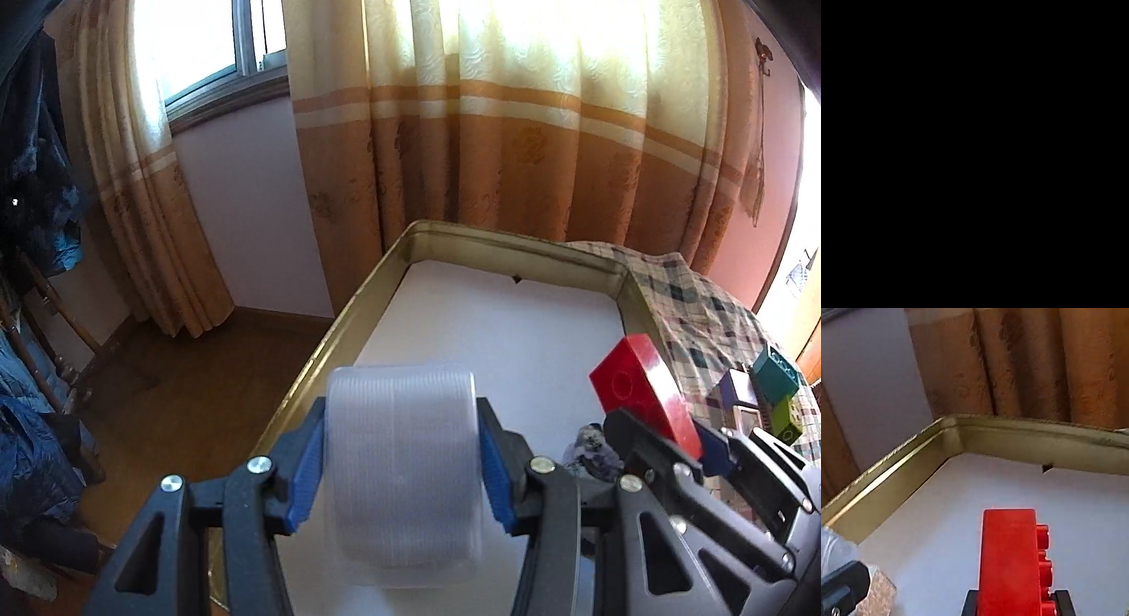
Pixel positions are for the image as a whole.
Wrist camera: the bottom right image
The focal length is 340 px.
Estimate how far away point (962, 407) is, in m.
0.662
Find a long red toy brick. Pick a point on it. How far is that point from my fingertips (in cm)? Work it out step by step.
Where the fingertips would meet: at (1017, 606), depth ≈ 12.9 cm
Long red toy brick: at (1011, 596), depth ≈ 10.1 cm
Ahead = object depth − fingertip depth = 10.1 − 12.9 = -2.8 cm
Right of the fingertips ≈ -0.2 cm
Down from the fingertips ≈ -1.1 cm
Distance = √(ahead² + right² + down²) = √((-2.8)² + (-0.2)² + (-1.1)²) = 3.0 cm
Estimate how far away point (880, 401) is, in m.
0.961
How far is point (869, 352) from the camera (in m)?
0.852
